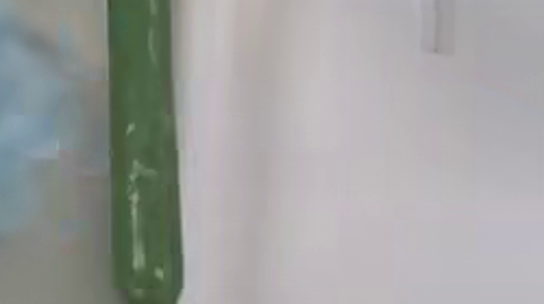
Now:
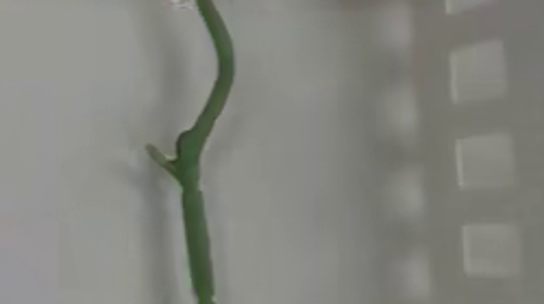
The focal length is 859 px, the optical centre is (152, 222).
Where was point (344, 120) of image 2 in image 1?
out of view
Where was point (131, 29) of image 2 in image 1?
out of view
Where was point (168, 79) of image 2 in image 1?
out of view
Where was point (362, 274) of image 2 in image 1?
out of view
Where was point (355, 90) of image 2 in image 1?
out of view
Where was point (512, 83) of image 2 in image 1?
out of view
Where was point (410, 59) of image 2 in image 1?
out of view
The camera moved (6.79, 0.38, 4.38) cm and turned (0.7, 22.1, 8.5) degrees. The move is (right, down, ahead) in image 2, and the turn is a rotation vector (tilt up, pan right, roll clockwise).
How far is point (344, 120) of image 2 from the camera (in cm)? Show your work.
In image 1: out of view, so can't triangulate
Estimated depth ≈ 24.5 cm
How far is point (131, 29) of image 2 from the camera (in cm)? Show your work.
In image 1: out of view, so can't triangulate
Estimated depth ≈ 22.9 cm
